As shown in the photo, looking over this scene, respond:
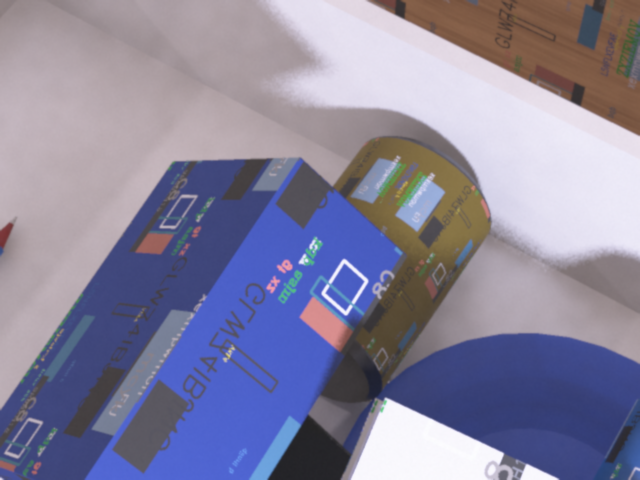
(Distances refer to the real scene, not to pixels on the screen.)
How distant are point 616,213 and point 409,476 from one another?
205 millimetres

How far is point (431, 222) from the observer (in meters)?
0.79

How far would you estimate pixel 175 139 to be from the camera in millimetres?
898

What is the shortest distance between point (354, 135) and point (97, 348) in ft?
0.74

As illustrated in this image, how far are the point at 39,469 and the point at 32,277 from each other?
204mm

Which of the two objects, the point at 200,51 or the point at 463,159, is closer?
the point at 463,159

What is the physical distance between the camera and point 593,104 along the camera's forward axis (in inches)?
50.58

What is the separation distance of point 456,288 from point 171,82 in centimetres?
19.2

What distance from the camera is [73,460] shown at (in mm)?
650

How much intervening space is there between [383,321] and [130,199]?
17.4cm

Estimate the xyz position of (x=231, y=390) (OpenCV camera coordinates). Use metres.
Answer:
(-0.034, 0.058, 0.665)

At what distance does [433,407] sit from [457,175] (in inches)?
4.26

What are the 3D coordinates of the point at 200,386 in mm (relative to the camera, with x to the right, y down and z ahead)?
(-45, 56, 658)

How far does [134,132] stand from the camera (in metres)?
0.90

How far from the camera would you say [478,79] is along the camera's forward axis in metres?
0.78

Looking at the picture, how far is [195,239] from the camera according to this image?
0.70m

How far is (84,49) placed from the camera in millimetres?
928

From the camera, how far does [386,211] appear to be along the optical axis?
0.79 m

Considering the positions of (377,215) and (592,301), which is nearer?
(377,215)

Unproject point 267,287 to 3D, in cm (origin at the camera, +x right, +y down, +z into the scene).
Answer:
(-2.0, 1.8, 67.2)

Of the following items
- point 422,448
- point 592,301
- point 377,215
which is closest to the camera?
point 422,448

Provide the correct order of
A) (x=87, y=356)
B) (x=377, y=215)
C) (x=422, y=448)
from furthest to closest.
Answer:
(x=377, y=215) > (x=87, y=356) > (x=422, y=448)

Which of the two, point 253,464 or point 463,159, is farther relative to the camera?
point 463,159
